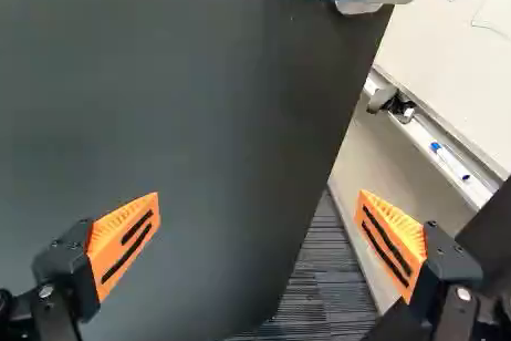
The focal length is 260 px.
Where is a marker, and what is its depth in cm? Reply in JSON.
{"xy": [452, 162], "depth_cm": 61.9}
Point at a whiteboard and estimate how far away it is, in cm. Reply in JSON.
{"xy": [491, 48], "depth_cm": 56.4}
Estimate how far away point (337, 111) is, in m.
0.436
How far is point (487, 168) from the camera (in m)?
0.571
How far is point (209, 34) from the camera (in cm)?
28.2
